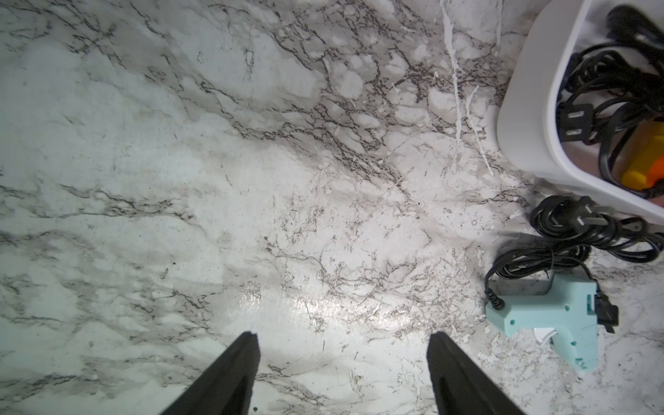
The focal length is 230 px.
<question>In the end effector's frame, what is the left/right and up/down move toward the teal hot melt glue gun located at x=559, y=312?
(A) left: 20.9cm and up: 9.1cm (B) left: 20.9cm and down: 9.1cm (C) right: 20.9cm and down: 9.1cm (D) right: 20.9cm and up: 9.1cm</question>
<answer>(C)</answer>
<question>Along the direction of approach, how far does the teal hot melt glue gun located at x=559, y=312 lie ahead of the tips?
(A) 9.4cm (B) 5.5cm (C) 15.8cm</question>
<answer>(A)</answer>
